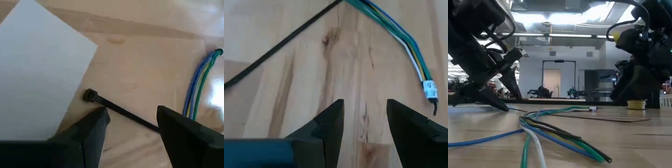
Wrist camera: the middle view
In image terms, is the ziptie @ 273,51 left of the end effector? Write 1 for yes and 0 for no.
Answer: 1
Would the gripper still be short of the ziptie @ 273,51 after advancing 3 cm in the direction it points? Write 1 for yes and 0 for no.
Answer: 1
